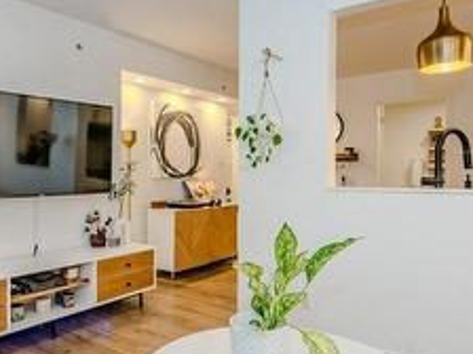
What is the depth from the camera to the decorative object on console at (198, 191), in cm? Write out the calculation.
Opposite edges: (182, 187), (215, 193)
Physical span across the view ≈ 37.5 cm
Span in pixels = √((215 - 182)² + (193 - 187)²) = 34 px
Focal length ≈ 420 px
Depth = focal length · physical span / span in pixels = 420 · 37.5 / 34 = 463.2 cm
